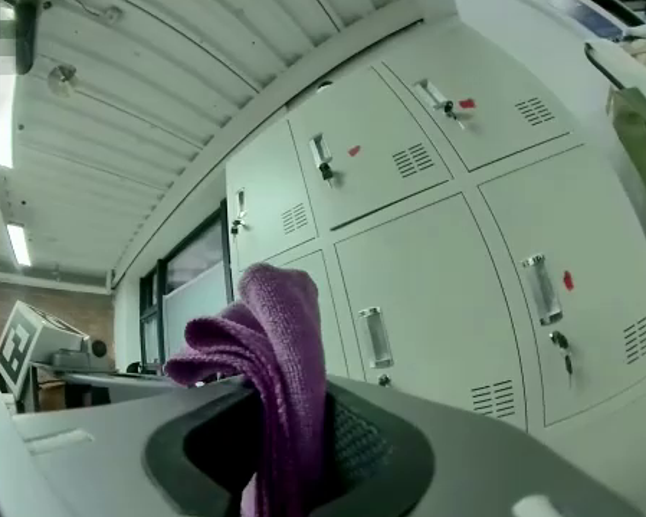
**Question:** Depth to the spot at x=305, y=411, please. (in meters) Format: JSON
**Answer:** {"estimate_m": 0.076}

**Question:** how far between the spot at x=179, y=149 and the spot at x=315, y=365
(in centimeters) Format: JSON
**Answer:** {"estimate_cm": 215.3}

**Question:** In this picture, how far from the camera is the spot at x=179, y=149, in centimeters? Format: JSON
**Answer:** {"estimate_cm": 153.7}

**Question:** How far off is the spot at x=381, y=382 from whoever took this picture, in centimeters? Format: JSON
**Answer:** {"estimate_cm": 35.6}

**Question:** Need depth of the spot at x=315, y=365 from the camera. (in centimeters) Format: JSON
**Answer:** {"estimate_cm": 8.4}

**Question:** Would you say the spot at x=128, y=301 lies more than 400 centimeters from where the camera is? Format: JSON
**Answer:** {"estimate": false}

